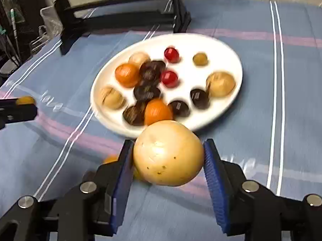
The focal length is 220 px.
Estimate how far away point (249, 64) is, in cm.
37.3
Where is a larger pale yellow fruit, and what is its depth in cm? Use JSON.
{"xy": [169, 157], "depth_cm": 10.9}
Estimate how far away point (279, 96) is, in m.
0.307
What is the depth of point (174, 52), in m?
0.410
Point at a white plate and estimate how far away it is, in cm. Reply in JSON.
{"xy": [227, 57], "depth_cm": 37.4}
